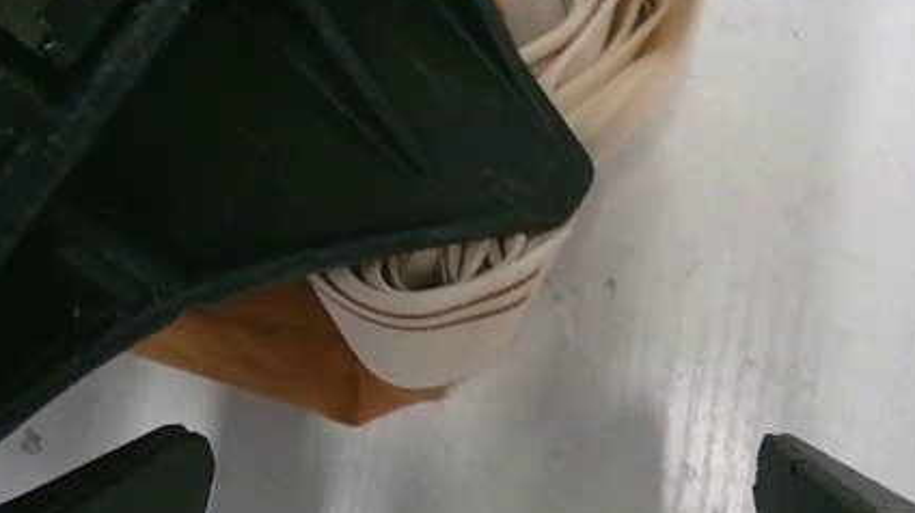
Quick one: fingertip distance to the fabric located at 421,317 (centimeters)? -> Roughly 2.3 centimetres.
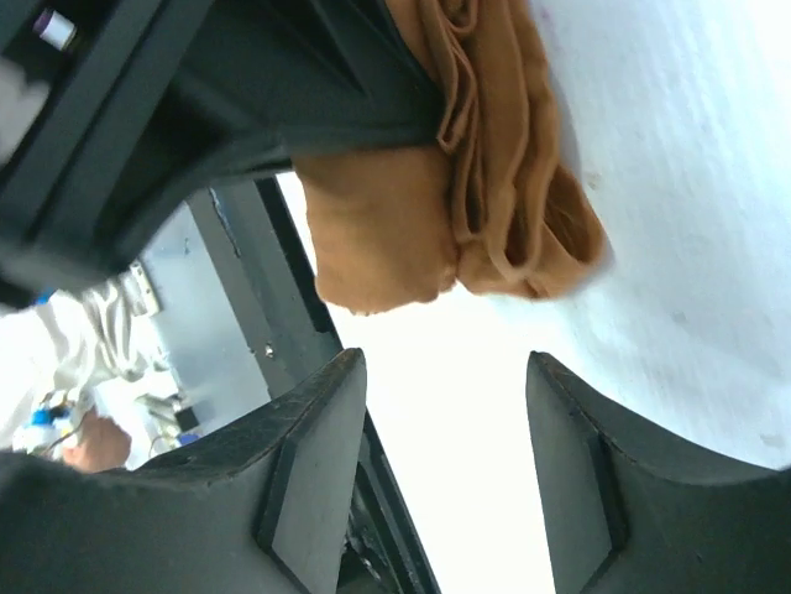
Quick one: fingertip distance to the fabric located at 464,209 (centimeters)? -> Roughly 4.5 centimetres.
